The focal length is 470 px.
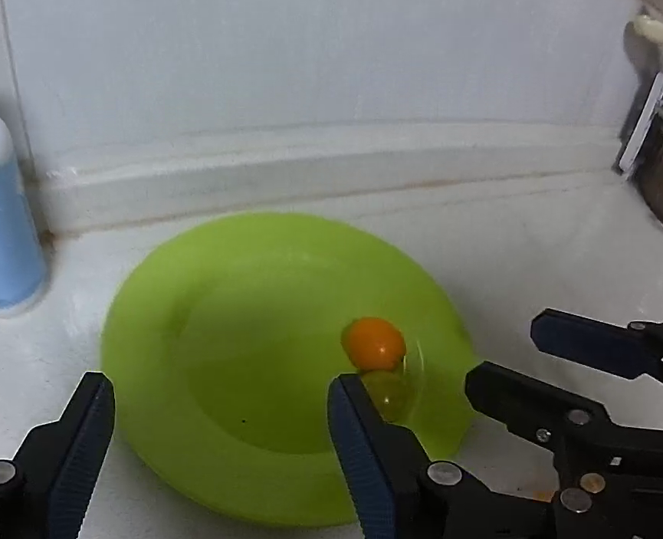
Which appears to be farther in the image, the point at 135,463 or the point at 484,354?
the point at 484,354

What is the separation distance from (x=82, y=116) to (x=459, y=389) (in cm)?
30.1

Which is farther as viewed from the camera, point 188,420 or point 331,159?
point 331,159

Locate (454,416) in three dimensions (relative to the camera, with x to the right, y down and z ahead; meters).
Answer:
(0.073, 0.082, 0.254)

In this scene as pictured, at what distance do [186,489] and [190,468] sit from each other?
0.041ft

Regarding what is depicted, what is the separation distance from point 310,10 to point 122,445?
11.98 inches

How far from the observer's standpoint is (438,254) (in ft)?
1.255

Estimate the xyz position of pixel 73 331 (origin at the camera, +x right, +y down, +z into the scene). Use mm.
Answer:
(-159, 40, 260)

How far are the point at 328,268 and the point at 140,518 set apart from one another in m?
0.203

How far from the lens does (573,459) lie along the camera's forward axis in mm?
111

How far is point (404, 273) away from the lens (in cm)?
32.9

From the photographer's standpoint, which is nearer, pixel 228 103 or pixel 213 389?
pixel 213 389

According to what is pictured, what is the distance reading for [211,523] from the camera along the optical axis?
0.202m

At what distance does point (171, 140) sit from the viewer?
1.056 feet

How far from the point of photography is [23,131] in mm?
261

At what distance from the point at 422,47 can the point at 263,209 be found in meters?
0.193

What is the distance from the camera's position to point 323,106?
361mm

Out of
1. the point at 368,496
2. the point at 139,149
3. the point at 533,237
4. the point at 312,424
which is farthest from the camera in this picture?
the point at 533,237

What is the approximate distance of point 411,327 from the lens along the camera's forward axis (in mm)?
303

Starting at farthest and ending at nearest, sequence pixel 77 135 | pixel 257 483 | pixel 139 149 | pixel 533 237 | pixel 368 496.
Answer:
pixel 533 237 > pixel 139 149 > pixel 77 135 > pixel 257 483 > pixel 368 496

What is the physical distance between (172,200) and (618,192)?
571mm

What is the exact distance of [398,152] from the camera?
408 millimetres

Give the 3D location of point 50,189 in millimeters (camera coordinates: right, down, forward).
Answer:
(-197, -58, 287)
